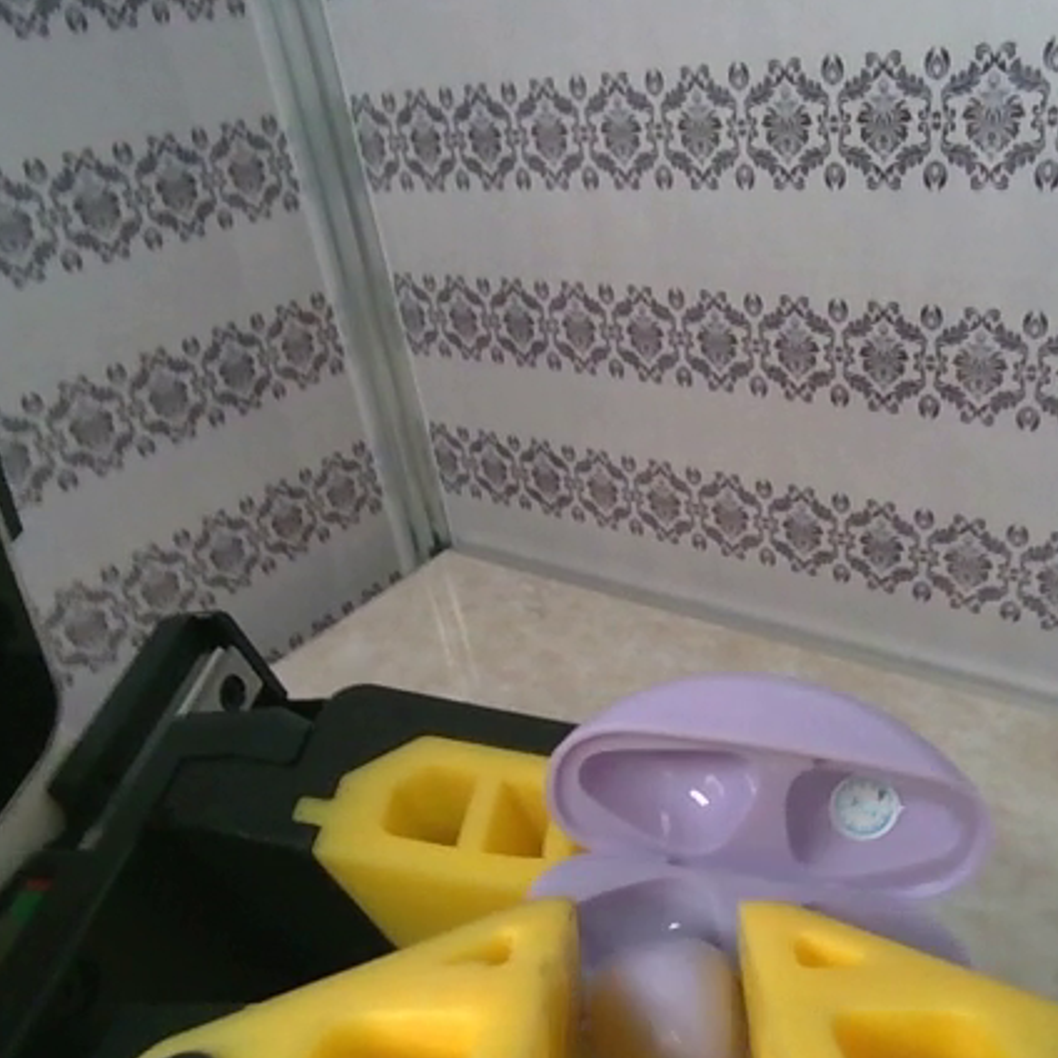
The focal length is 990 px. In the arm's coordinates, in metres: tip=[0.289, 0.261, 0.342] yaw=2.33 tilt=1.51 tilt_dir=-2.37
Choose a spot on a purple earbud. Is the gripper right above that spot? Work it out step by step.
Purple earbud: pixel (664, 1021)
Going straight down, the gripper lands at: (658, 952)
Error right in the image ≈ 0.001 m
Error up in the image ≈ -0.011 m
Image right, in the arm's axes = (cos(yaw), sin(yaw)) = (cos(2.33), sin(2.33)) = (-0.688, 0.725)
Image up, in the arm's axes = (-sin(yaw), cos(yaw)) = (-0.725, -0.688)
Move = error right × image right + error up × image up = 0.001 × (-0.688, 0.725) + (-0.011) × (-0.725, -0.688) = (0.007, 0.008) m
New position = tip + move = (0.289, 0.261) + (0.007, 0.008) = (0.296, 0.269) m
Length of the move = √(0.007² + 0.008²) = 0.011 m
Lined up (within 0.02 m)? 0.011 < 0.02, so yes
